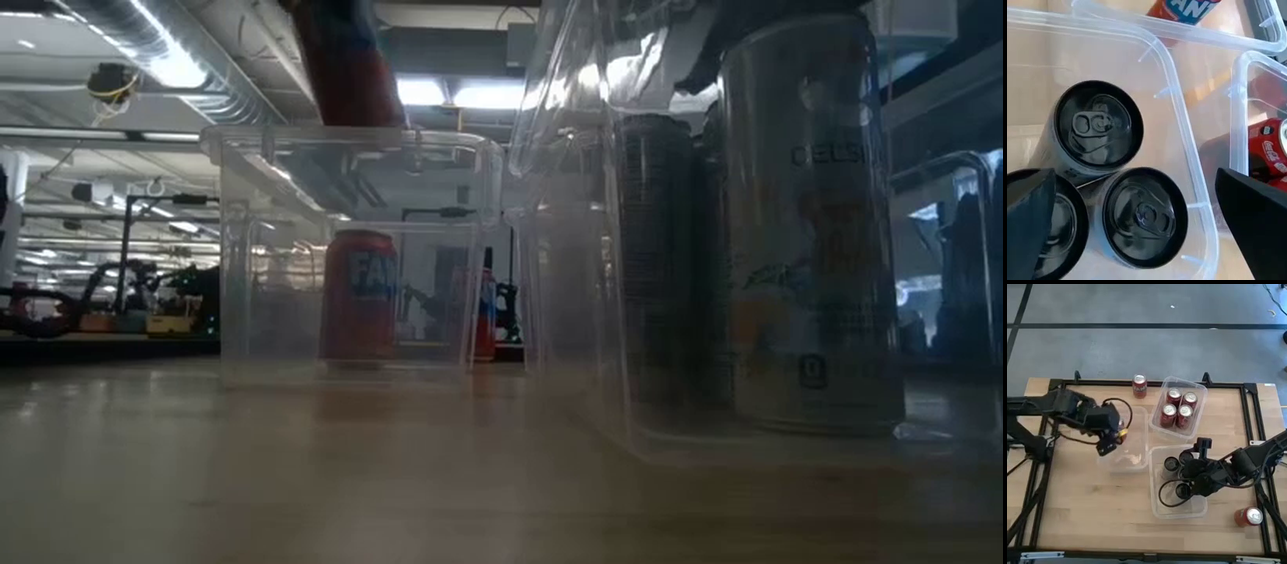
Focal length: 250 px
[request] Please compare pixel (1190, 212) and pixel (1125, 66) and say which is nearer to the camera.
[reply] Pixel (1190, 212).
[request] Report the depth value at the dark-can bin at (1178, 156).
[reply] Approx. 19 centimetres.
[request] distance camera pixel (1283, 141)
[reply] Approx. 29 centimetres.
